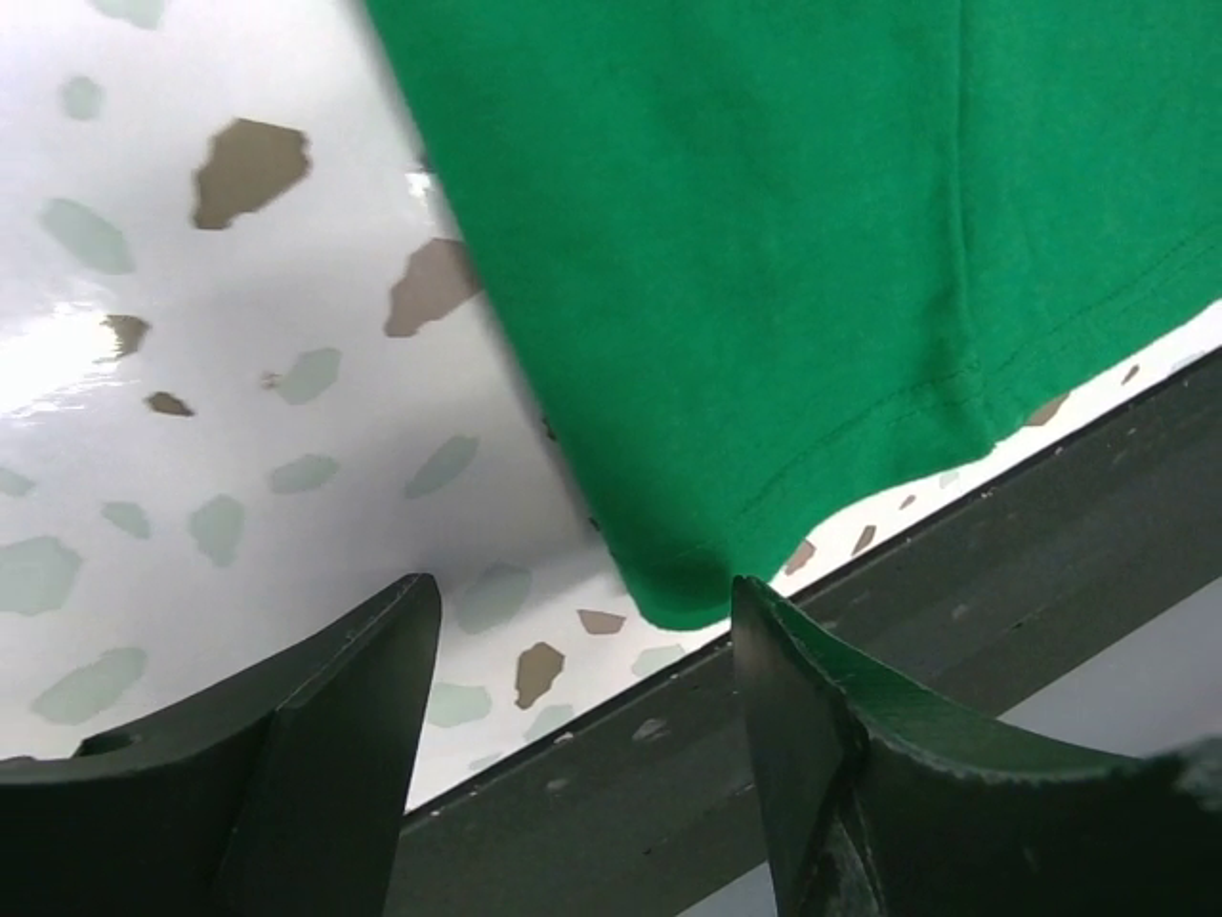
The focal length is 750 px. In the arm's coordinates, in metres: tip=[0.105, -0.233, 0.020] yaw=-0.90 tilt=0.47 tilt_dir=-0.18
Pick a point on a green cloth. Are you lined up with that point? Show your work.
Green cloth: pixel (799, 243)
Spot straight below the gripper: (561, 548)
Gap right in the image: about 0.047 m
Gap up in the image: about 0.061 m
Image right, in the arm's axes = (cos(yaw), sin(yaw)) = (cos(-0.90), sin(-0.90)) = (0.622, -0.783)
Image up, in the arm's axes = (-sin(yaw), cos(yaw)) = (0.783, 0.622)
Move = gap right * image right + gap up * image up = 0.047 * (0.622, -0.783) + 0.061 * (0.783, 0.622) = (0.077, 0.001) m
Target = tip + move = (0.105, -0.233) + (0.077, 0.001) = (0.182, -0.232) m
Distance to move = sqrt(0.077^2 + 0.001^2) = 0.077 m
Lined up (within 0.02 m)? 0.077 >= 0.02, so no
